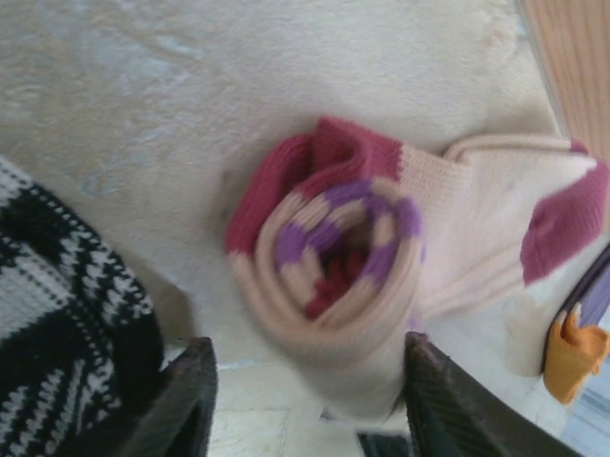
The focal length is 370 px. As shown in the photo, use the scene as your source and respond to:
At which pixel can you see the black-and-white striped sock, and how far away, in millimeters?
[57,315], 70 millimeters

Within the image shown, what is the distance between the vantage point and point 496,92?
0.149 metres

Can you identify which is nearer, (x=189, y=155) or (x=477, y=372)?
(x=189, y=155)

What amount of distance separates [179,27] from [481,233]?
0.129 meters

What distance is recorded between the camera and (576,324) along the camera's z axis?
0.303 metres

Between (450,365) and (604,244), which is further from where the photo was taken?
(604,244)

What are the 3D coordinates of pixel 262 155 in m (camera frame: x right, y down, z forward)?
(-0.010, -0.018, 0.096)

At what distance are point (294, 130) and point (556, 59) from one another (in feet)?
0.413

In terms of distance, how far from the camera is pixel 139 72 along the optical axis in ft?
0.243

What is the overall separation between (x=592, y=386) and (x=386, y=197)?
675 mm

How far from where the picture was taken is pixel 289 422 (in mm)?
141

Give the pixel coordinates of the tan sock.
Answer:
(329, 258)

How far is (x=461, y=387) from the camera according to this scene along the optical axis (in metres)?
0.066

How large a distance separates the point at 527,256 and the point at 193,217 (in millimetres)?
153

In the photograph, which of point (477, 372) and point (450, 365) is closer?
point (450, 365)

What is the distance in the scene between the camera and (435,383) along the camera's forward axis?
0.233 ft

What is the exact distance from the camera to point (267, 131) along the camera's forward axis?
0.095 m

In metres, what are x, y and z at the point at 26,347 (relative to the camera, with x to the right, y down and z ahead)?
(-0.053, 0.023, 0.071)

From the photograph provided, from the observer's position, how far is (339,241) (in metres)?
0.090
